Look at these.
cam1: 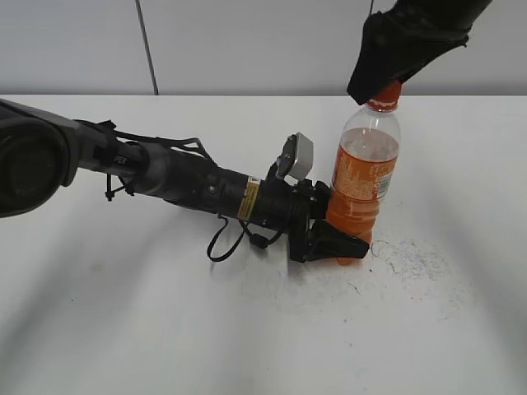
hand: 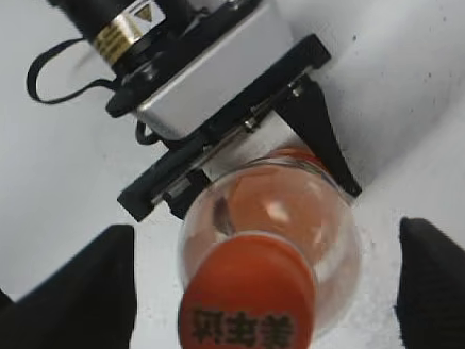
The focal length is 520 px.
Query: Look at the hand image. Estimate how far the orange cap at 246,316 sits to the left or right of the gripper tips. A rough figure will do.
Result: Measured left/right from the fingertips, the orange cap at 246,316 sits 5 millimeters to the left.
